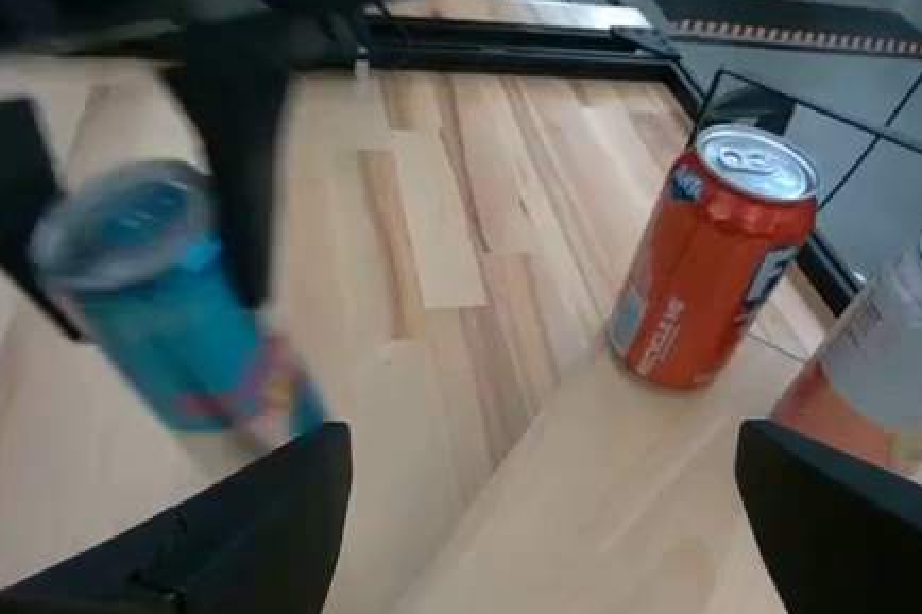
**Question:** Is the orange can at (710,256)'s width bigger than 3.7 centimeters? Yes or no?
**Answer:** yes

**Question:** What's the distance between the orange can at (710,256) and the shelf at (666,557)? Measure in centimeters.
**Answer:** 13.0 centimeters

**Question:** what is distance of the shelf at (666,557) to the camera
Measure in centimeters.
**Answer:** 29.5 centimeters

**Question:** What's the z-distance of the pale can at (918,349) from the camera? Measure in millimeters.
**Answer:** 256 millimeters

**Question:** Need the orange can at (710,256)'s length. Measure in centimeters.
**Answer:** 12.9 centimeters

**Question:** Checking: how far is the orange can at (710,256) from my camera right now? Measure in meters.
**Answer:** 0.292 meters

